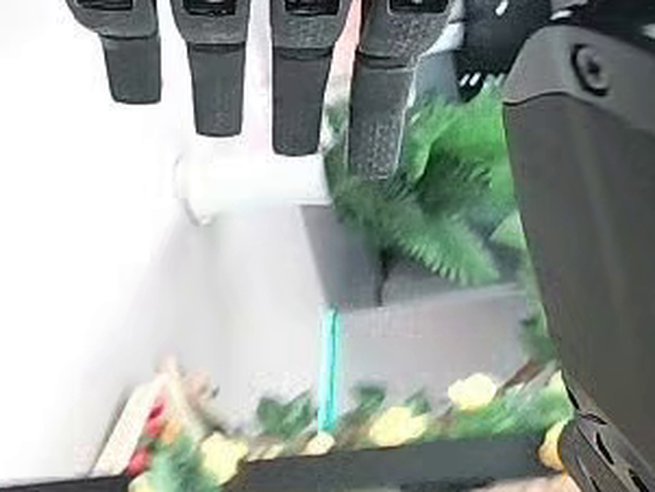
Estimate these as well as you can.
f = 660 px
measured depth of the surface at 579,273 (metres): 0.086
measured depth of the surface at 573,149 (metres): 0.076
measured depth of the surface at 584,173 (metres): 0.076
measured depth of the surface at 616,168 (metres): 0.071
